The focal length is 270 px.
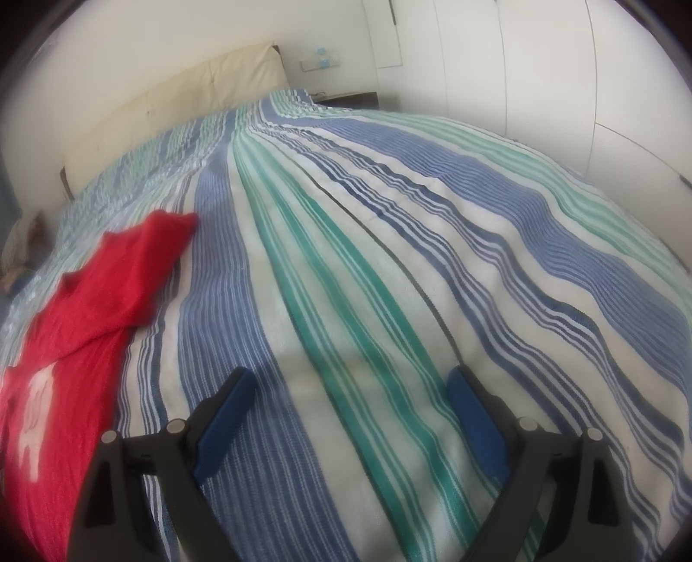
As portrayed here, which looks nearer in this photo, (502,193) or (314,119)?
(502,193)

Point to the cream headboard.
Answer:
(182, 95)

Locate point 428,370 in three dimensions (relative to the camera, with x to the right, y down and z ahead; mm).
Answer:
(30, 27, 96)

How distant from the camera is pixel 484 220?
144 millimetres

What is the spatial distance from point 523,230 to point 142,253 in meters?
0.285

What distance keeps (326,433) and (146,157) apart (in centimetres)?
158.1

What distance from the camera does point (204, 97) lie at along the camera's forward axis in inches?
40.31

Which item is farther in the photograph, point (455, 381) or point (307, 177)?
point (307, 177)

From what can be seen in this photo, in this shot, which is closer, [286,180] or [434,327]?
[434,327]

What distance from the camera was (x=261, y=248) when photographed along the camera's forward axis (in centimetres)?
17.4

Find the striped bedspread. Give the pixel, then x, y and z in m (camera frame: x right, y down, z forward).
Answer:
(389, 268), at (0.021, -0.015, 0.134)

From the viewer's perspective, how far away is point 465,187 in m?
0.170

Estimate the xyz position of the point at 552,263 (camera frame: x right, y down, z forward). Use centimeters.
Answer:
(11.1, -1.9, 11.3)

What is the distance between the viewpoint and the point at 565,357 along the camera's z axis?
8.1 cm

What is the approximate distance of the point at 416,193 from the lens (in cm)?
17.7

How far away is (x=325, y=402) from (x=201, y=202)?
276 millimetres

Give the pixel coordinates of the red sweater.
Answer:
[87, 311]

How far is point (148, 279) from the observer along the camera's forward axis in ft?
0.532

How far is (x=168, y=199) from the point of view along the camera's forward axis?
312 millimetres

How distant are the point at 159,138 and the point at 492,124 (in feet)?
5.473
